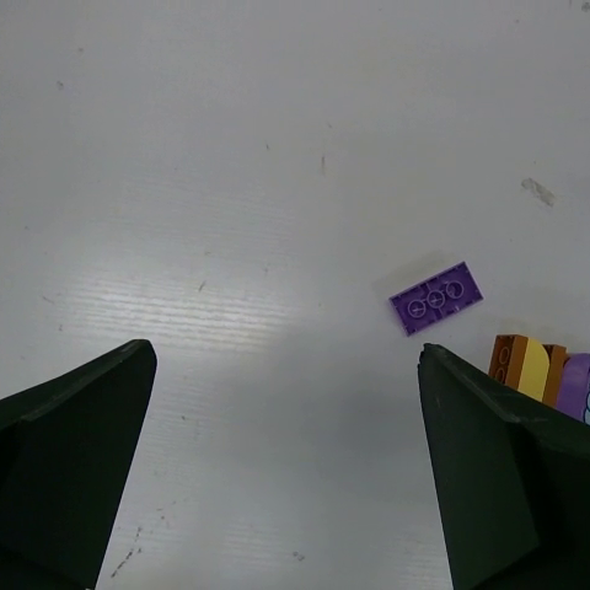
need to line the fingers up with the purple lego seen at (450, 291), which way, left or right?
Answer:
right
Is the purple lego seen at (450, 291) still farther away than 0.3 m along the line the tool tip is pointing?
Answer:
nope
